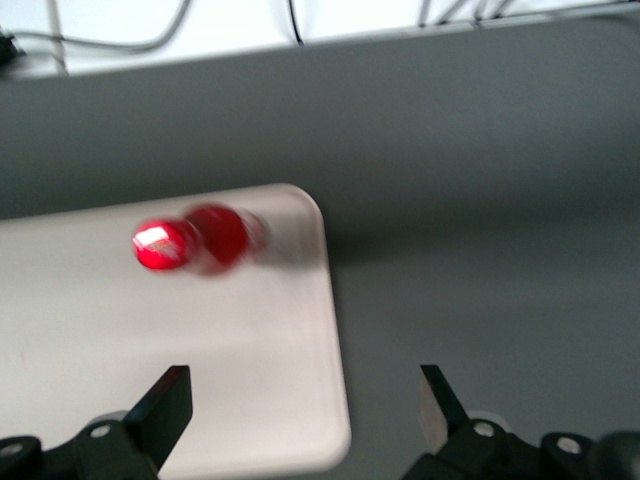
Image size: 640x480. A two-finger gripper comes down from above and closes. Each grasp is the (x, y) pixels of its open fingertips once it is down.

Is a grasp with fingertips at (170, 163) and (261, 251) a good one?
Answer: No

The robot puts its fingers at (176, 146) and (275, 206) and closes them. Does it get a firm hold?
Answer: No

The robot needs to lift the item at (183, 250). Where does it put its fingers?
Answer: [[197, 200], [200, 290]]

